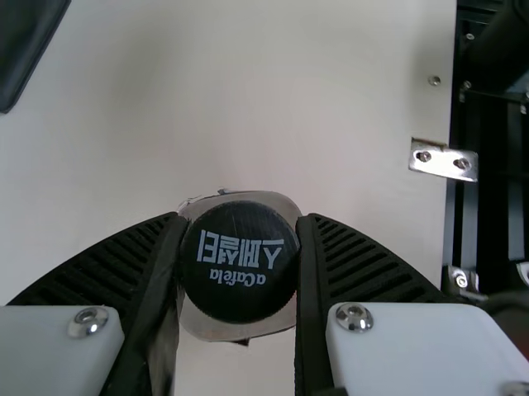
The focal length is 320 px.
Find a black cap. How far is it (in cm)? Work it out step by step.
Pixel: (240, 249)
Edge pixels: (239, 201), (239, 322)
Apparent size = 322 - 201 = 121 px
Physical size ~ 3.9 cm
Depth = focal length * physical size / apparent size = 320 * 3.9 / 121 = 10.3 cm
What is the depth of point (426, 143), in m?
0.342
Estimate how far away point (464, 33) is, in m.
0.390
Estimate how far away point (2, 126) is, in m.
0.340
